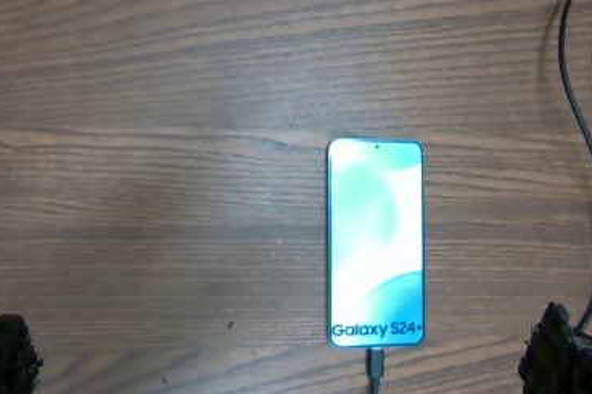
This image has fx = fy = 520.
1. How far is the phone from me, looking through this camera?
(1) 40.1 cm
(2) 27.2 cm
1
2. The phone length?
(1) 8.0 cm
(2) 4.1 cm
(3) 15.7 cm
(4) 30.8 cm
3
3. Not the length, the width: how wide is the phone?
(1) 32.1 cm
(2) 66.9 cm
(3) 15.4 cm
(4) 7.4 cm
4
